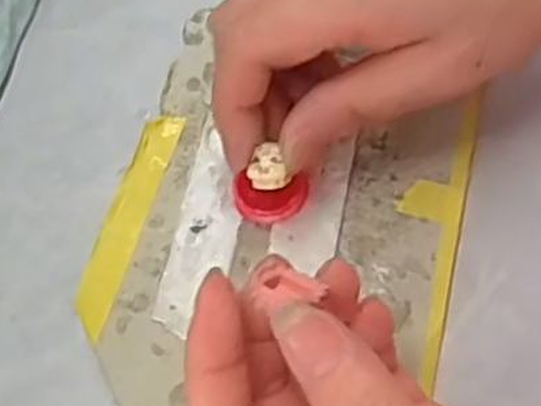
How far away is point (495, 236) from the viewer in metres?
0.28

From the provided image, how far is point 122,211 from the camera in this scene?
0.983ft

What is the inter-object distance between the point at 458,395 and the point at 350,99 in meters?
0.10

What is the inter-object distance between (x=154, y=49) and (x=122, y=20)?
0.071 ft

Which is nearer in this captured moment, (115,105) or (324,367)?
(324,367)

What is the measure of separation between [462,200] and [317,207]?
0.05 m

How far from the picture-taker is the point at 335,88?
25.7 centimetres

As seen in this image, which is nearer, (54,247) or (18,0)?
(54,247)

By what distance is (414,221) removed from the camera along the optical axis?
11.19 inches

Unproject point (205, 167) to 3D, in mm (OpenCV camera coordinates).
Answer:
(-25, -14, 300)

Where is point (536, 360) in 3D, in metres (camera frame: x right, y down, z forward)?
(0.089, 0.053, 0.267)

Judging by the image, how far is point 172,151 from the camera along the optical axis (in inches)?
12.07

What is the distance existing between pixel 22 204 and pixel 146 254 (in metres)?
0.06

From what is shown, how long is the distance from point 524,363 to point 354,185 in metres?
0.09

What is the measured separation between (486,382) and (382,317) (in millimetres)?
60

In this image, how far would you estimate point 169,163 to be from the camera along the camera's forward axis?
1.000 feet

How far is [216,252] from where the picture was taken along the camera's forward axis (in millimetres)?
287

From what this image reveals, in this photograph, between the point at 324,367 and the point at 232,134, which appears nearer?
the point at 324,367

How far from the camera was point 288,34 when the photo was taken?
0.24 m

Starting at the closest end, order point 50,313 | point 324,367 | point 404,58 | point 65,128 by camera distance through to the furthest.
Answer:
point 324,367
point 404,58
point 50,313
point 65,128

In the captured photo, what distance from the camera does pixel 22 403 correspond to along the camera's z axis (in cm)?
27.4

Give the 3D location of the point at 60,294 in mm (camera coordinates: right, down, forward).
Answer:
(-77, 33, 289)

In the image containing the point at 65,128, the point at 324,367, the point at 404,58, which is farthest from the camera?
the point at 65,128
